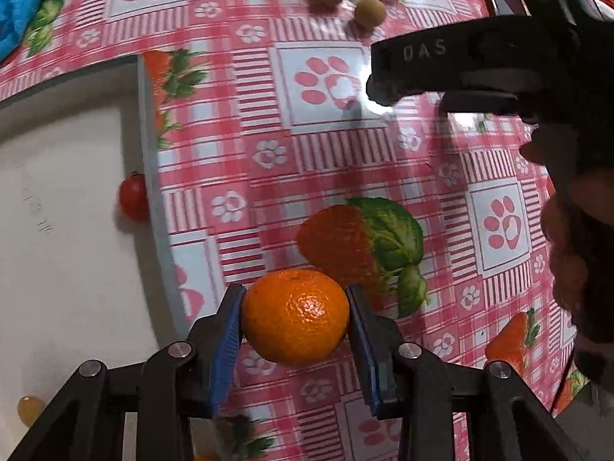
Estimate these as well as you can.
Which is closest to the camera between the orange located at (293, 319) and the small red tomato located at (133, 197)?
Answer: The orange is nearer.
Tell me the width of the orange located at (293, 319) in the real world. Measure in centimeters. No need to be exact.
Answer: Maybe 4 cm.
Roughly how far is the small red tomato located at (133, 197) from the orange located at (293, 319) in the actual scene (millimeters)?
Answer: Estimated: 110 mm.
